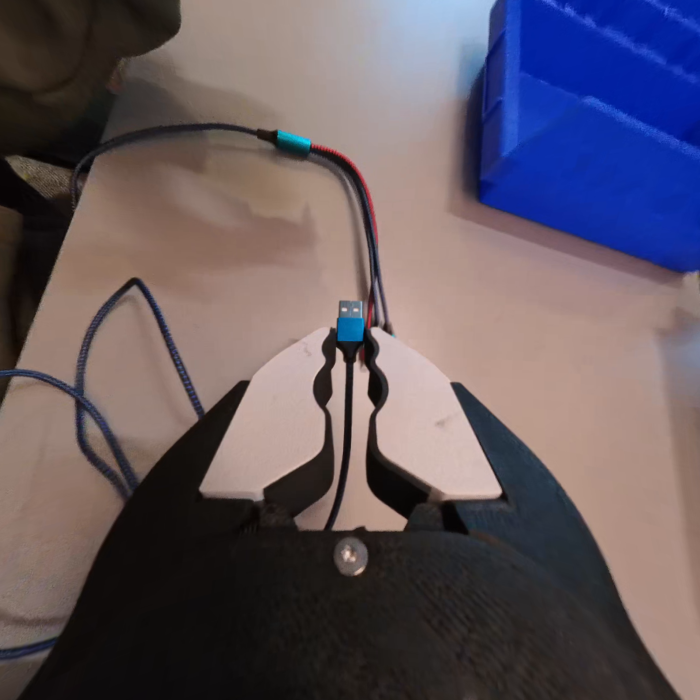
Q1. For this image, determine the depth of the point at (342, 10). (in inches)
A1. Somewhere near 11.0 inches.

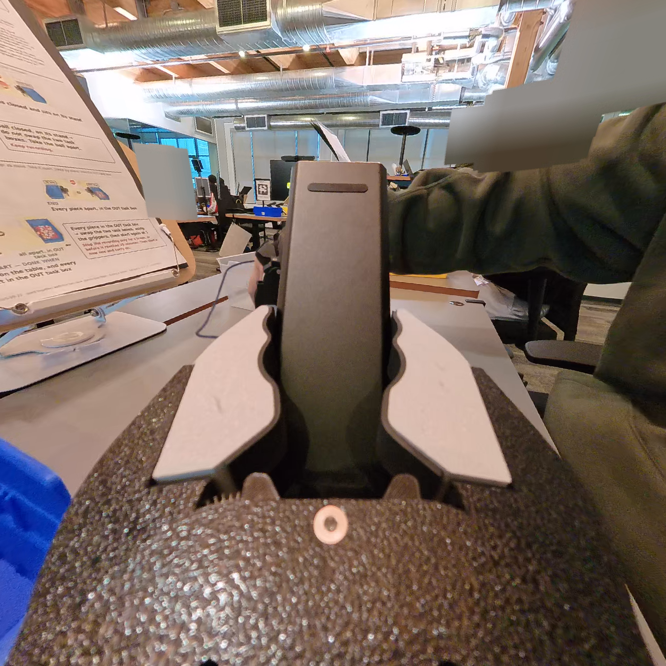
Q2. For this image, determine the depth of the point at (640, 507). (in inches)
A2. Somewhere near 8.2 inches.

